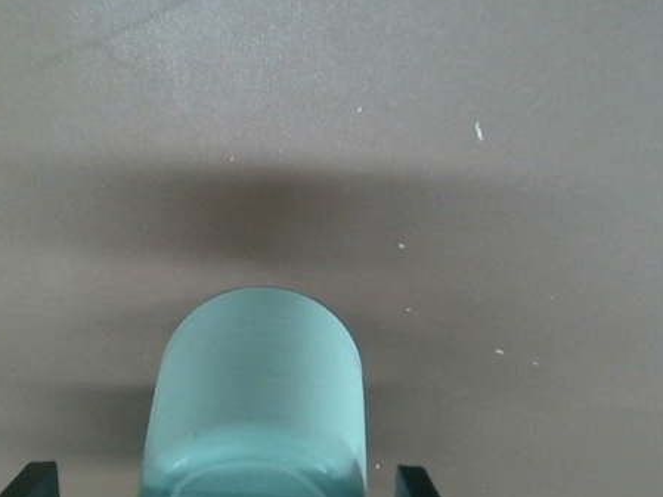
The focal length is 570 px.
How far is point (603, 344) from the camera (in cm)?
20.6
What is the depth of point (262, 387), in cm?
14.2
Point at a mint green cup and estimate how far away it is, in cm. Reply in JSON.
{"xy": [253, 494], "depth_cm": 12.4}
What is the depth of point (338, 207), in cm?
19.4
